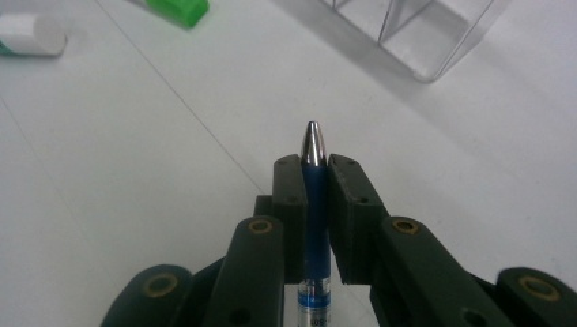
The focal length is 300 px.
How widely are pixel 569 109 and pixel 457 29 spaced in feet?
0.266

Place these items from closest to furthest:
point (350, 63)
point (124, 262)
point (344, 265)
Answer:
point (344, 265)
point (124, 262)
point (350, 63)

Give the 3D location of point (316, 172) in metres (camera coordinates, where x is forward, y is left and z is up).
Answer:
(0.099, -0.010, -0.003)

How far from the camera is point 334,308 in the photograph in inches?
5.81

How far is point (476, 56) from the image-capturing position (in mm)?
188

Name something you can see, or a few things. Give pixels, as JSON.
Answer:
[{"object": "blue pen", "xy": [313, 205]}]

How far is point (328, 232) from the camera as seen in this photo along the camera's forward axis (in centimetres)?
9.7

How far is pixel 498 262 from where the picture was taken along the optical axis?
0.150 m

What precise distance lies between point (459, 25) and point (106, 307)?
272 millimetres

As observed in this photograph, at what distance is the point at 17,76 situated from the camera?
206 millimetres

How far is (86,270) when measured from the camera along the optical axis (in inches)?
6.35

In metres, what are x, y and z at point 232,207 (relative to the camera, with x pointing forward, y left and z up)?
(0.167, 0.032, -0.025)

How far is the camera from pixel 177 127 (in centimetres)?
18.6

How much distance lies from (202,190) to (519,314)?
15.1 cm

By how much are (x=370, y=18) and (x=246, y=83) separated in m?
0.094

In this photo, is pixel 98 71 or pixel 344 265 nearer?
pixel 344 265

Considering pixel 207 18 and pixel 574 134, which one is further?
pixel 207 18

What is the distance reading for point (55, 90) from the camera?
0.200m
